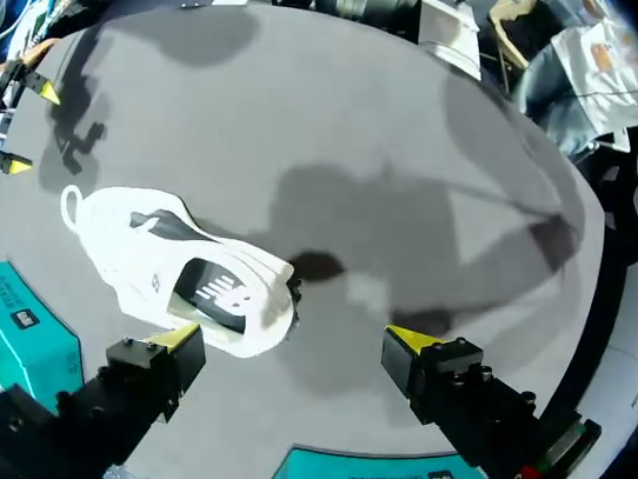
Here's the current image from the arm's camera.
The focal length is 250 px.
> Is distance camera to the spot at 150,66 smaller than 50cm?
yes
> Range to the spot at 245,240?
Estimated at 26.3cm.
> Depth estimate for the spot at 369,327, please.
Roughly 27.3cm.
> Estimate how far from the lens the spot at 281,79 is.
25.8cm or so.
